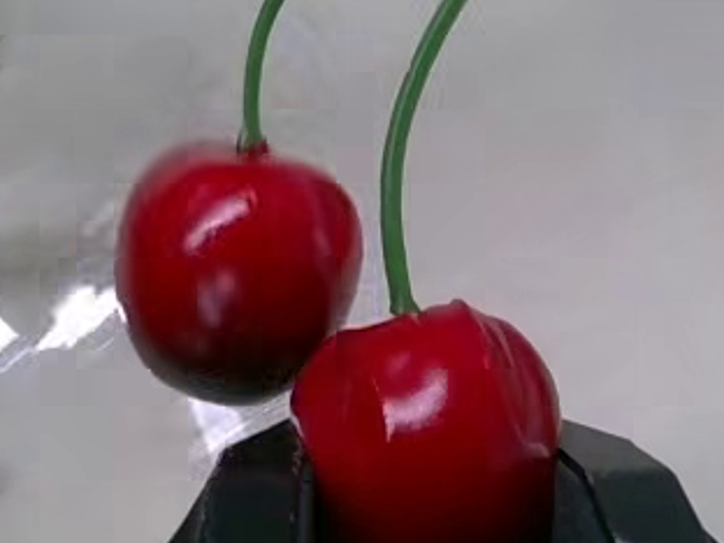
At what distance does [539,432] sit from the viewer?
82mm

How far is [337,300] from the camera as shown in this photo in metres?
0.10

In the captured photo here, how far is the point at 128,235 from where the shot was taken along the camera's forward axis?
9.9 centimetres

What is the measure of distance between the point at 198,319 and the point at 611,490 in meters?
0.04

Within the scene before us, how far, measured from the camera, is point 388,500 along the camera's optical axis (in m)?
0.08

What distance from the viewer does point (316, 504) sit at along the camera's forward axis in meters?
0.08

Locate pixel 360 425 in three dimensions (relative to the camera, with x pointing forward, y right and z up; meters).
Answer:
(0.080, 0.000, -0.014)

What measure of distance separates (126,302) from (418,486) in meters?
0.04

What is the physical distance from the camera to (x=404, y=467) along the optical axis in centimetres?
7.8

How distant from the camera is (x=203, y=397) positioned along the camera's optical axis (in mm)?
103

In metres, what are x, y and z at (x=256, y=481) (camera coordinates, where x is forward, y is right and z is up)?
(0.078, -0.009, -0.018)

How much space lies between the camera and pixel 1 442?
0.22 m

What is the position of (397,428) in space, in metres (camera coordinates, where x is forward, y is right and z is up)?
(0.079, 0.003, -0.014)

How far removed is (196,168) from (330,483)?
0.04 meters

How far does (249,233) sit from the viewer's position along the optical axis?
0.09 meters
